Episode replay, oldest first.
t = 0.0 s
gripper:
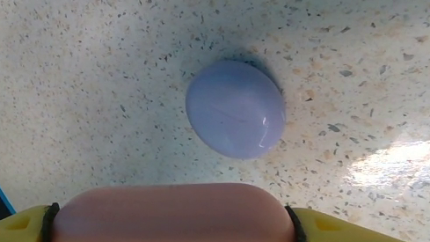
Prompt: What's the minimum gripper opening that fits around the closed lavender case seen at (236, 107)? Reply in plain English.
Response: Probably around 0.05 m.

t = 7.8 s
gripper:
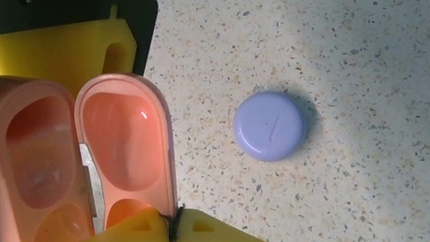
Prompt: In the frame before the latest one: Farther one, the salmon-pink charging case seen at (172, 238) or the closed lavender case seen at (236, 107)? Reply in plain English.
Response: The closed lavender case.

